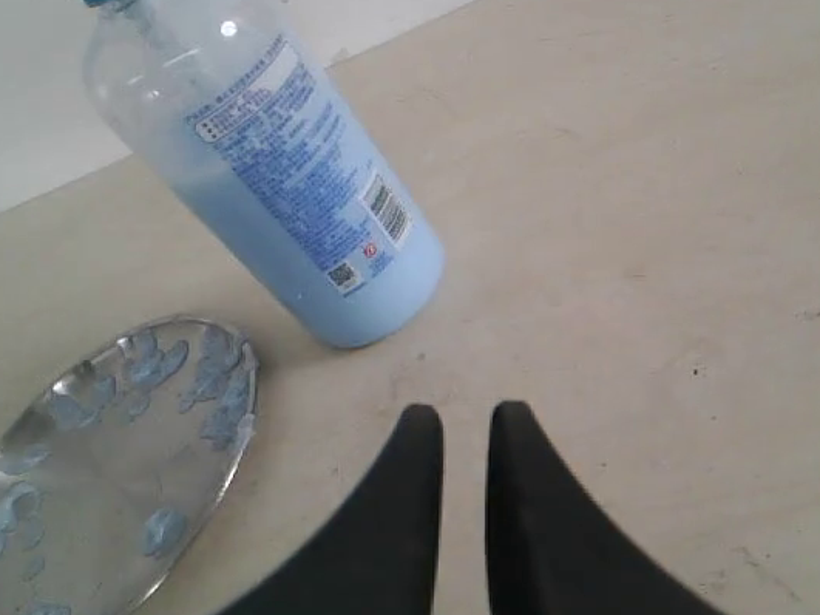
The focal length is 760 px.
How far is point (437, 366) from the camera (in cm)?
36.5
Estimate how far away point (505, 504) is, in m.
0.096
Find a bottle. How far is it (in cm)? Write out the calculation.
Position in the image: (295, 193)
Opposite edges: (169, 185), (308, 58)
Size in the image = √((308 - 169)² + (185 - 58)²) = 188 px
Real size ≈ 8.0 cm
Depth = focal length · real size / size in the image = 760 · 8.0 / 188 = 32.3 cm
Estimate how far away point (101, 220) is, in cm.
67.4
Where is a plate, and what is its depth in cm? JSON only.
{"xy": [87, 456], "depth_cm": 43.8}
